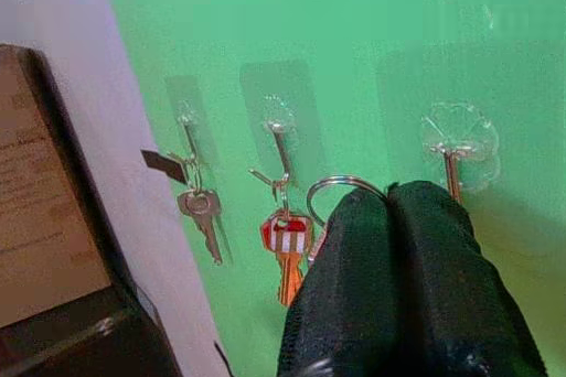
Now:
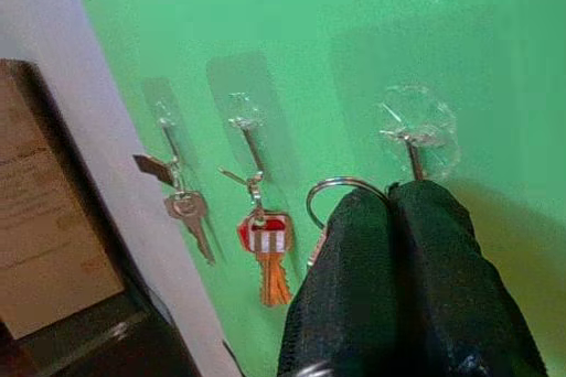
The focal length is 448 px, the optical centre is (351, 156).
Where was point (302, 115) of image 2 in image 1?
[340, 123]
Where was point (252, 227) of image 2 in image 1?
[274, 227]
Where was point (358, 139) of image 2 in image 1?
[396, 149]
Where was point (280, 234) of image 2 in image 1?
[301, 235]
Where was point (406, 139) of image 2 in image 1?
[445, 152]
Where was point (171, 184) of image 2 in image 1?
[183, 181]
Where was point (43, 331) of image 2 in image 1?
[25, 322]
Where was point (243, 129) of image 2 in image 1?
[274, 132]
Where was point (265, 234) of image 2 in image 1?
[286, 234]
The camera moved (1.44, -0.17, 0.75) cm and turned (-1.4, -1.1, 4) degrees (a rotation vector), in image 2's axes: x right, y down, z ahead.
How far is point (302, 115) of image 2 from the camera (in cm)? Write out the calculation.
In image 1: (340, 123)
Lens distortion: small
With the camera's turn undone = (340, 123) rotated by (1.4, 1.1, -4) degrees = (346, 113)
Shift in x = 346 - 302 = 44 px
Pixels from centre = 346 - 351 = -5 px
Depth = (focal length · move right - pixels from centre · move ahead) / shift = (448 · 1.44 - (-5) · 0.75) / 44 = (645.12 - (-3.75)) / 44 = 648.87 / 44 = 14.7 cm
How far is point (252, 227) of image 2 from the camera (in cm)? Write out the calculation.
In image 1: (274, 227)
Lens distortion: small
With the camera's turn undone = (274, 227) rotated by (1.4, 1.1, -4) degrees = (288, 220)
Shift in x = 288 - 252 = 36 px
Pixels from centre = 288 - 351 = -63 px
Depth = (focal length · move right - pixels from centre · move ahead) / shift = (448 · 1.44 - (-63) · 0.75) / 36 = (645.12 - (-47.25)) / 36 = 692.37 / 36 = 19.2 cm
